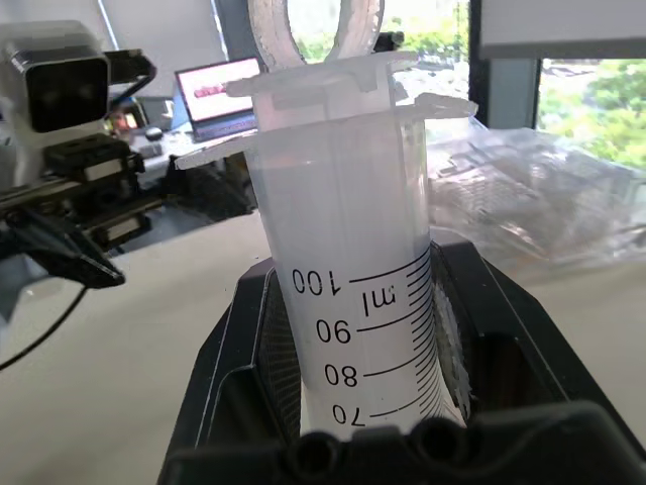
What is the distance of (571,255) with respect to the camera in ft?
1.307

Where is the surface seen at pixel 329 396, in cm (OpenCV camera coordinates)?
(0.2, 3.2, 8.3)

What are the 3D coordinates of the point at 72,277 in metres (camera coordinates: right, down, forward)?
(-0.098, 0.014, 0.159)

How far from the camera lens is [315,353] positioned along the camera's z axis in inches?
3.14

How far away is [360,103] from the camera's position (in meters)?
0.067

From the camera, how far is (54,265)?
15.9cm

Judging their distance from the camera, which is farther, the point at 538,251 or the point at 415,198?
the point at 538,251

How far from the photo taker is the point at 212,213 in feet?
0.708

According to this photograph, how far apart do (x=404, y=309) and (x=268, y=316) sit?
2.6cm

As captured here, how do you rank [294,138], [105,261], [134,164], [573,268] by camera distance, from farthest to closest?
[573,268], [134,164], [105,261], [294,138]

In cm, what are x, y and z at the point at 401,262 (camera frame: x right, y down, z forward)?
(1.5, 0.4, 7.4)

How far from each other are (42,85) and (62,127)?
2.4cm

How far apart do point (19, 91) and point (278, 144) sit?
0.173 meters

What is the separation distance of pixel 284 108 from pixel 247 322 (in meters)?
0.038

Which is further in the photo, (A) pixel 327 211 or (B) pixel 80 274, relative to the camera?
(B) pixel 80 274

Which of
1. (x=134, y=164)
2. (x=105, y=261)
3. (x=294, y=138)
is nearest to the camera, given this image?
(x=294, y=138)

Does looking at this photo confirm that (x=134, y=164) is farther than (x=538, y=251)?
No

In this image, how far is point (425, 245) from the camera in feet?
0.255

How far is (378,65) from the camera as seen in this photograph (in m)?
0.066

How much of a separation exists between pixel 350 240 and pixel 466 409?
0.114 ft

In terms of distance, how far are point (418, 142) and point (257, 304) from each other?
42 millimetres

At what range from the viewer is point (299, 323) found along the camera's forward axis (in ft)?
0.262

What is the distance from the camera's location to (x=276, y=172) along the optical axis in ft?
0.232
